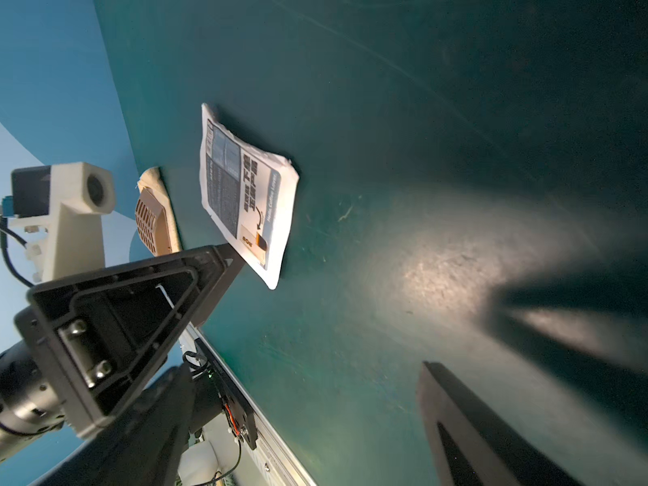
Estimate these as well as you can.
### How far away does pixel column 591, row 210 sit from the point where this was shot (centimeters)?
8.0 cm.

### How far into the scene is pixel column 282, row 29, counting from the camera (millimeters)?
136 mm.

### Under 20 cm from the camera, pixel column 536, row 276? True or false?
True.

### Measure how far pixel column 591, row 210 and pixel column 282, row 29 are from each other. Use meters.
0.144 m.

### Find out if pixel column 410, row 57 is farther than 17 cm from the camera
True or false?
False.

